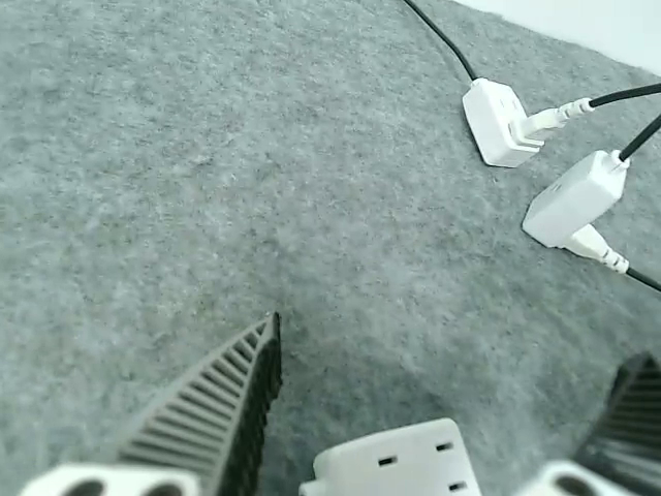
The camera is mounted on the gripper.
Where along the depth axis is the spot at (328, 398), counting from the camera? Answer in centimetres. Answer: 17.0 cm
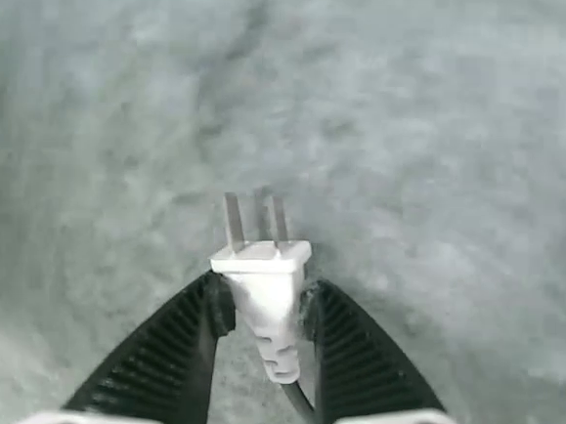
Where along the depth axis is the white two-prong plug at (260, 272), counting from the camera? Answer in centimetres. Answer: 11.5 cm
